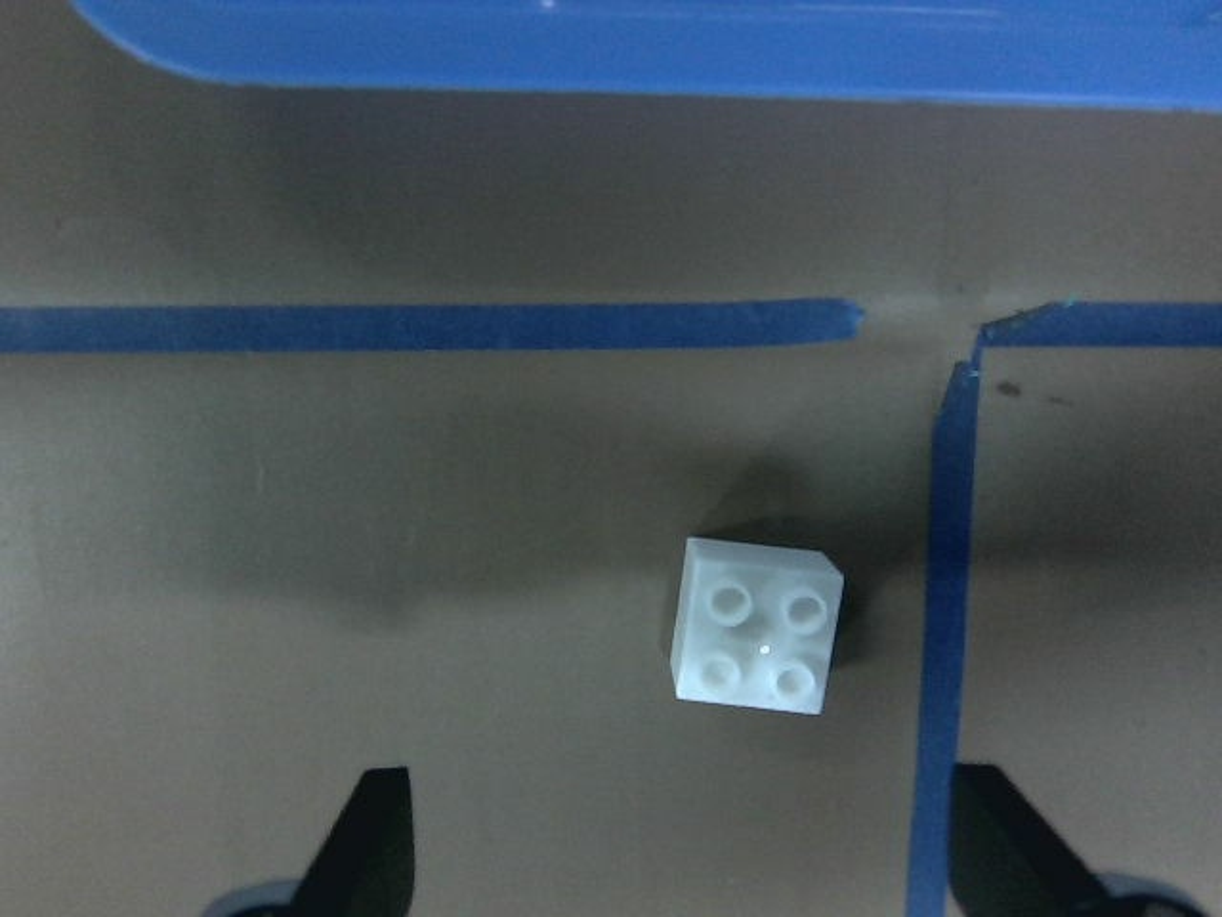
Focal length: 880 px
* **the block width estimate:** 3.2 cm.
